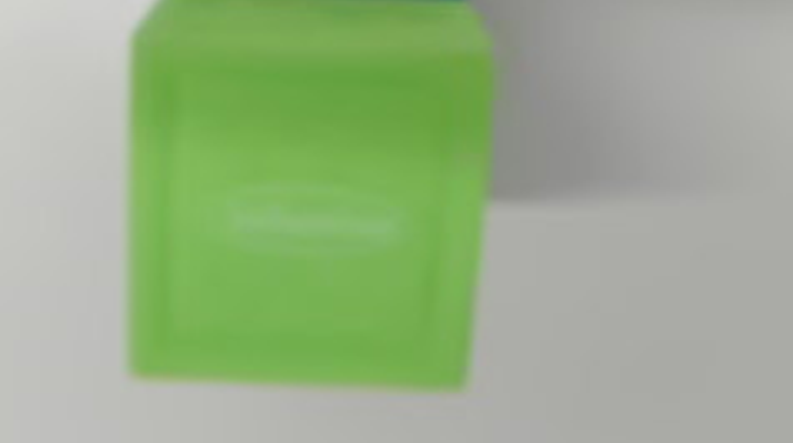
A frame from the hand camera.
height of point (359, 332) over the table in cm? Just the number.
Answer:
10.5
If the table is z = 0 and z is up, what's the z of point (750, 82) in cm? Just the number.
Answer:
0.0
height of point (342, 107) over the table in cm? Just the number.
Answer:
10.5
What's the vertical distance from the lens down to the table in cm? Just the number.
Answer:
35.2
